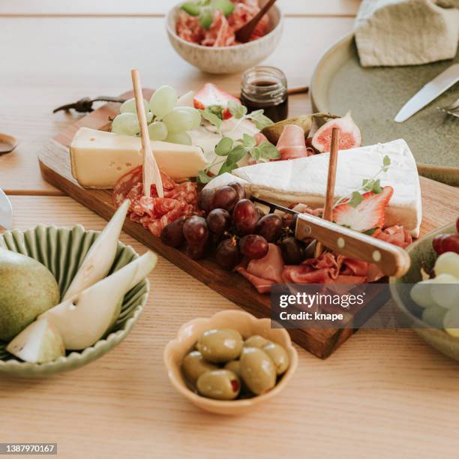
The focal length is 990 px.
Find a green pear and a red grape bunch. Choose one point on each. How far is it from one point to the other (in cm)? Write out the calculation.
Green pear: pixel (97, 305), depth ≈ 66.0 cm
Red grape bunch: pixel (233, 229), depth ≈ 74.7 cm
Gap across the image ≈ 10.4 cm
Depth gap = 74.7 − 66.0 = 8.7 cm
Distance = √(gap across the image² + depth gap²) = √(10.4² + 8.7²) = 13.6 cm
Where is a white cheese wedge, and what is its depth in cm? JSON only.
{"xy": [347, 180], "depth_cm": 78.7}
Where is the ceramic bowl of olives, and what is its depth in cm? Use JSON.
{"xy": [230, 361], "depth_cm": 63.8}
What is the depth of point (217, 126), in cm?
85.3
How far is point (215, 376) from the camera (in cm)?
62.6
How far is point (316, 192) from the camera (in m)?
0.786
